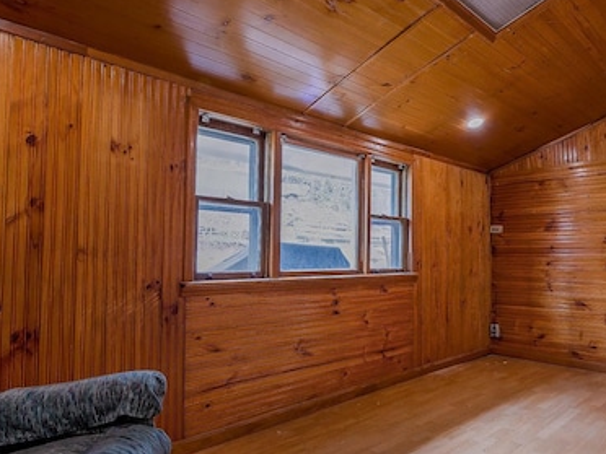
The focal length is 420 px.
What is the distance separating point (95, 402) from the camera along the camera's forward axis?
164 cm

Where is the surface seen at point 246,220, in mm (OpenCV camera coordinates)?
(-361, -33, 2986)

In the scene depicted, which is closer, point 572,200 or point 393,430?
point 393,430

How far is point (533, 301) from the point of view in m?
4.34

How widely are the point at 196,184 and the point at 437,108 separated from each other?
6.54 feet

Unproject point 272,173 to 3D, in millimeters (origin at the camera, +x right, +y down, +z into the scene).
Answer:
(-183, -360, 2995)

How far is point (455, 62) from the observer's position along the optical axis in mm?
2882

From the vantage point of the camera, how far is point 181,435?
2456 millimetres

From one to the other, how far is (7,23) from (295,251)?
1984mm

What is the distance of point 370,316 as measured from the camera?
138 inches

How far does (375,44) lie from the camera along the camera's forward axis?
102 inches

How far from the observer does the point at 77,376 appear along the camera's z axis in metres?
2.21

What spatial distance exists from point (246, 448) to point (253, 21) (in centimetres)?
239

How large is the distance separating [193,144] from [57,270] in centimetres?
99

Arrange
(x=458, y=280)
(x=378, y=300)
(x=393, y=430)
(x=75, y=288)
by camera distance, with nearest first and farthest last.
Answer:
(x=75, y=288)
(x=393, y=430)
(x=378, y=300)
(x=458, y=280)

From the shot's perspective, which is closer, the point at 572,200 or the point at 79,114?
the point at 79,114

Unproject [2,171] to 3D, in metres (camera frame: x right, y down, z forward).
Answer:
(-1.33, -0.24, 2.11)

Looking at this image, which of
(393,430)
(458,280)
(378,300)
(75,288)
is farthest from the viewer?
(458,280)

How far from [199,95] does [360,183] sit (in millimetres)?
1509

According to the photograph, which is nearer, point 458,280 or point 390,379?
point 390,379

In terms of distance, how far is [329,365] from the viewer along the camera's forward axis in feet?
10.5

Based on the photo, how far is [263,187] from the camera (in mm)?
3014

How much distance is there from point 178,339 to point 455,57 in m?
2.53
